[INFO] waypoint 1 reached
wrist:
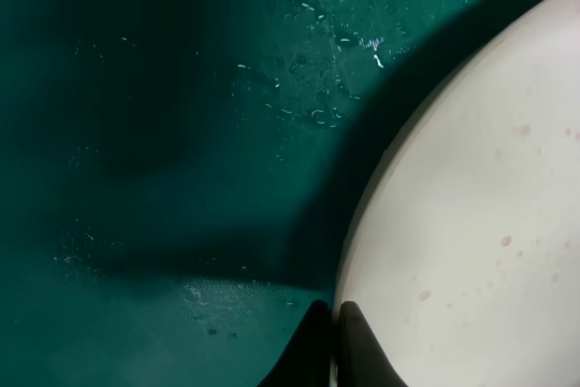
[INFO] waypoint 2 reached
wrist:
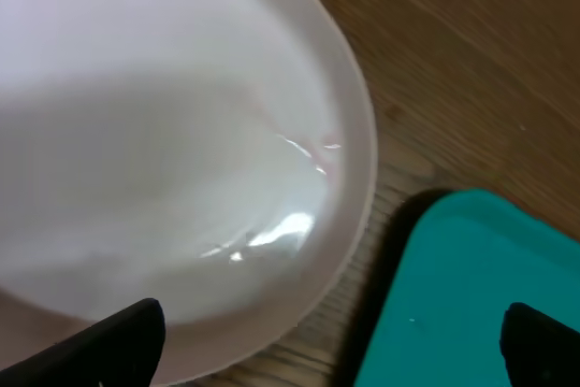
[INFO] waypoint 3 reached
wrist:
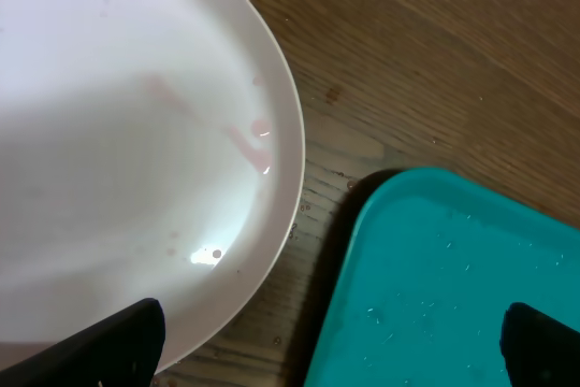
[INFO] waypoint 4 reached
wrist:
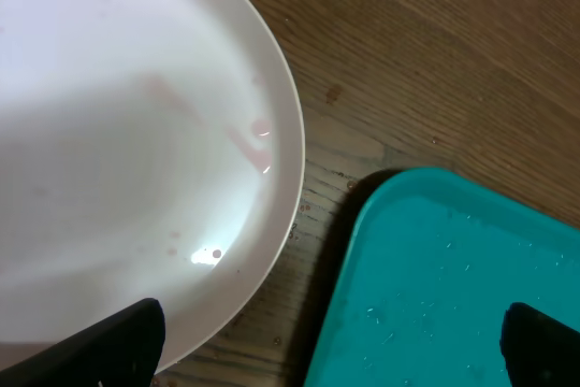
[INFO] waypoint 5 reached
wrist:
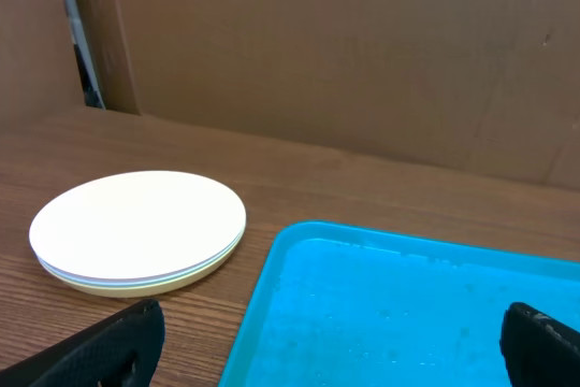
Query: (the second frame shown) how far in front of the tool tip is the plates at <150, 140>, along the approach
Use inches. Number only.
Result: 3.2
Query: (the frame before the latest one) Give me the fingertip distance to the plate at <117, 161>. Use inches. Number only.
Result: 4.8
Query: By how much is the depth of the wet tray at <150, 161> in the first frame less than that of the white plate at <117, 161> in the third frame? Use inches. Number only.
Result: 2.9
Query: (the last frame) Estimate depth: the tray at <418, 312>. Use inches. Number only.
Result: 12.4
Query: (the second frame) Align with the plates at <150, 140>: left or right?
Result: left
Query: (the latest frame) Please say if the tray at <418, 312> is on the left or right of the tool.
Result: right
